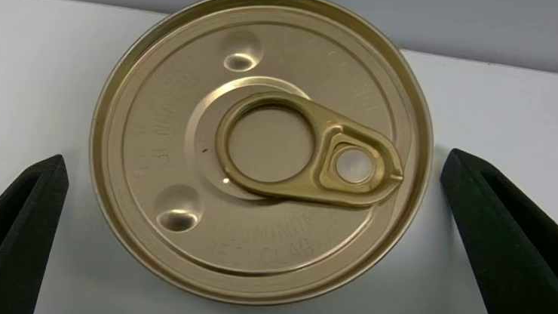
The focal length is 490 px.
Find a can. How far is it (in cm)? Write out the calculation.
Pixel: (261, 186)
Edges: (90, 147), (432, 147)
Apparent size = 432 - 90 = 342 px
Real size: about 7.6 cm
Depth = focal length * real size / apparent size = 490 * 7.6 / 342 = 10.9 cm
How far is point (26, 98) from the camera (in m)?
0.158
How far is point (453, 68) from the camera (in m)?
0.144
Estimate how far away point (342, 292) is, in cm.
13.1
